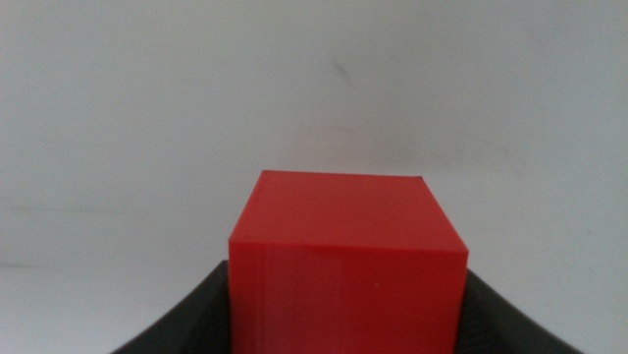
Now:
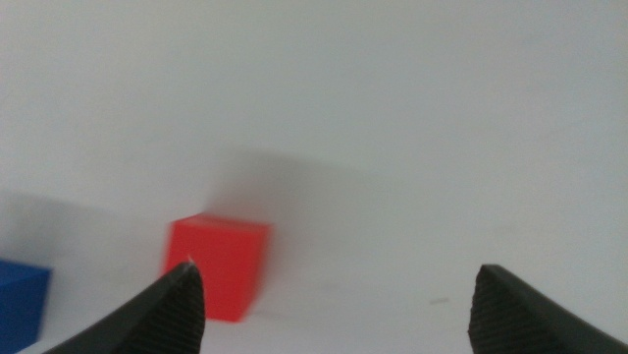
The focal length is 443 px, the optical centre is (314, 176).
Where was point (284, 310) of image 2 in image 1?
[22, 252]
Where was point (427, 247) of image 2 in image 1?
[224, 118]
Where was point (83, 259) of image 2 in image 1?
out of view
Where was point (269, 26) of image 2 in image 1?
out of view
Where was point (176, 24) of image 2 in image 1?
out of view
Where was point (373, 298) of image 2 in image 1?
[157, 212]
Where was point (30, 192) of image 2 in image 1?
out of view
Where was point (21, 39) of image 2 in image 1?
out of view
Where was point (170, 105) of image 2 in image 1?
out of view
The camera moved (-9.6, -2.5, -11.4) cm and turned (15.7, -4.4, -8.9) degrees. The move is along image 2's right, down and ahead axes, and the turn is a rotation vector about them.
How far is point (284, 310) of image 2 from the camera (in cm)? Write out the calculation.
In image 1: (22, 252)
Lens distortion: small
With the camera's turn undone = (22, 252) rotated by (-15.7, 4.4, 8.9) degrees = (32, 332)
Parallax in x = 32 - 284 = -252 px
Pixels from centre = 32 - 314 = -282 px
Depth = (focal length * move right - pixels from centre * move ahead) / parallax = (443 * (-9.6) - (-282) * (-11.4)) / (-252) = (-4252.8 - 3214.8) / (-252) = -7467.6 / (-252) = 29.6 cm
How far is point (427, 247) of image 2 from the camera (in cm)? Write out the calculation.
In image 1: (224, 118)
Lens distortion: small
With the camera's turn undone = (224, 118) rotated by (-15.7, 4.4, 8.9) degrees = (260, 229)
Parallax in x = 260 - 427 = -167 px
Pixels from centre = 260 - 314 = -54 px
Depth = (focal length * move right - pixels from centre * move ahead) / parallax = (443 * (-9.6) - (-54) * (-11.4)) / (-167) = (-4252.8 - 615.6) / (-167) = -4868.4 / (-167) = 29.2 cm
